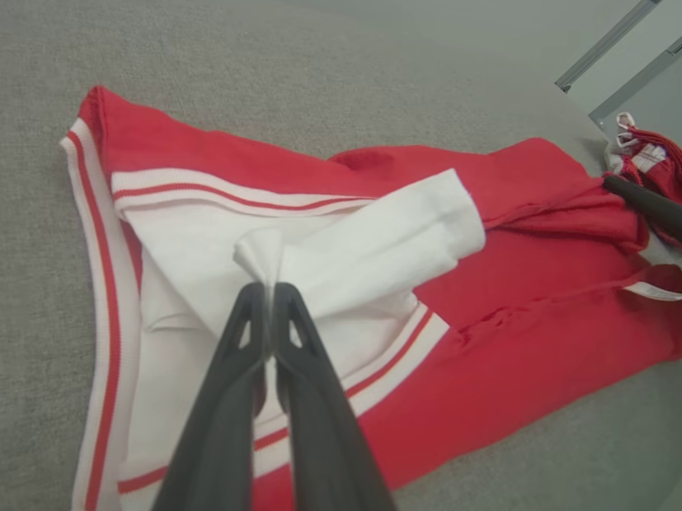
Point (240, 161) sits 0.181 m from the camera.
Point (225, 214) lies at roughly 0.162 m from the camera.
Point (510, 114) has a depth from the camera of 0.436 m.
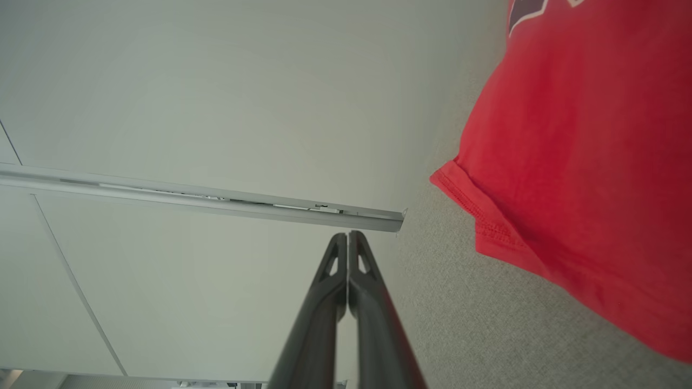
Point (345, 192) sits 0.742 m from the camera.
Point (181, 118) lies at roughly 0.601 m from the camera.
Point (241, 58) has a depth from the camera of 0.544 m.
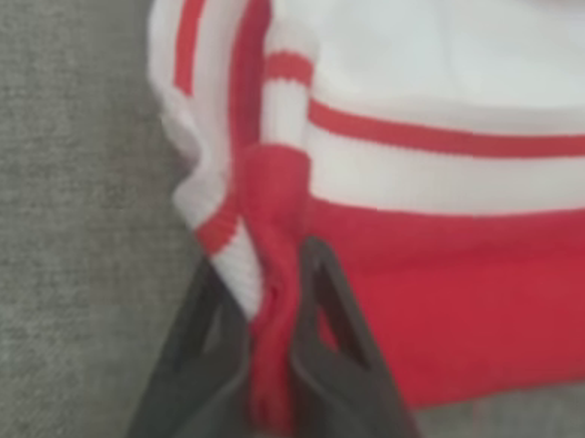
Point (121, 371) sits 0.116 m from the camera.
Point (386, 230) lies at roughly 0.120 m from the camera.
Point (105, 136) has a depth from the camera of 0.129 m.
